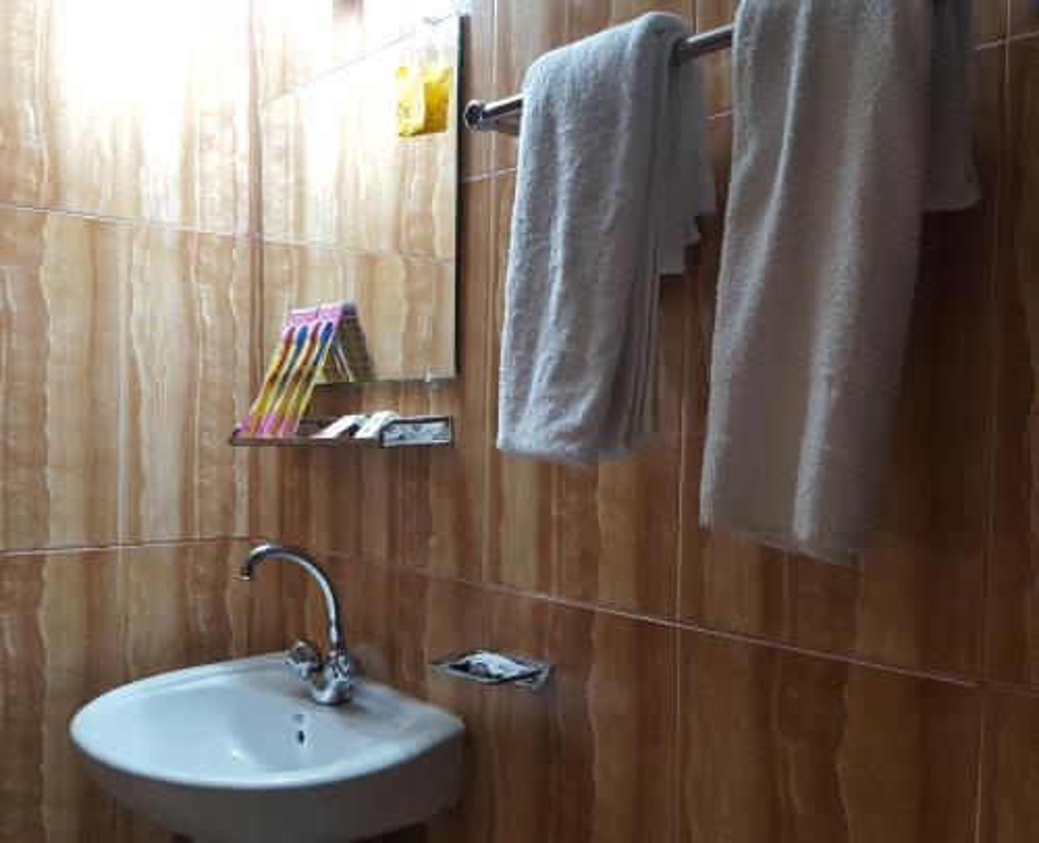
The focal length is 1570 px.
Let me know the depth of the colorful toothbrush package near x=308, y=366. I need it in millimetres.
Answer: 2375 millimetres
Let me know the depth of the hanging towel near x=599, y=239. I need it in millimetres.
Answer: 1747 millimetres
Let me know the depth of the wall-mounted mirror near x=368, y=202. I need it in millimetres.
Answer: 2334 millimetres
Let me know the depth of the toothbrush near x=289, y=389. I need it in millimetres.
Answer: 2398 millimetres
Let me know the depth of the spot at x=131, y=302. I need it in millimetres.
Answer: 2464 millimetres
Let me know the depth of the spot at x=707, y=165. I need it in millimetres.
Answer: 1797 millimetres
